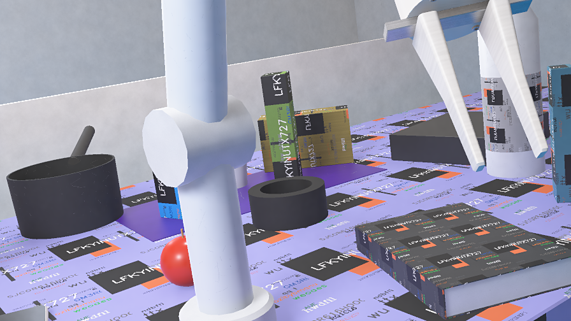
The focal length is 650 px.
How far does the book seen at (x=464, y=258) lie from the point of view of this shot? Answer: 25.2 inches.
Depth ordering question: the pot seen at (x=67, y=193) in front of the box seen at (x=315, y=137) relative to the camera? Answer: Yes.
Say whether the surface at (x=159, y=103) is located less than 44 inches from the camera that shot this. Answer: No.
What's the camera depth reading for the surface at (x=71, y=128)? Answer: 56.6 inches.
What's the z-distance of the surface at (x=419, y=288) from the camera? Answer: 24.8 inches.
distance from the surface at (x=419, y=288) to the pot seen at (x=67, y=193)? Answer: 23.2 inches.
